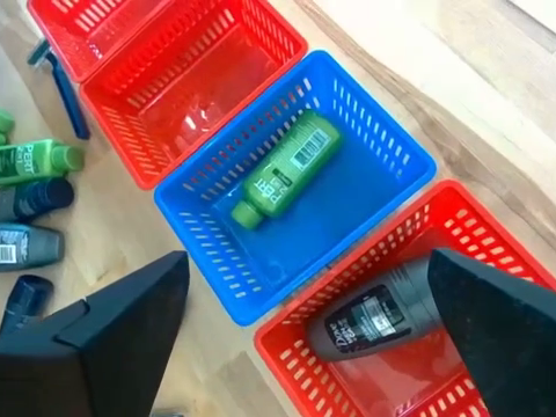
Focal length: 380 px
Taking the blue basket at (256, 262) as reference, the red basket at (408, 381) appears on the right side in the photo.
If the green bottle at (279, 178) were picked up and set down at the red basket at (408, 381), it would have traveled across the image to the right.
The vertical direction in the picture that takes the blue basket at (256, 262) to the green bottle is up.
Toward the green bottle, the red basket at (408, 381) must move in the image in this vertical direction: up.
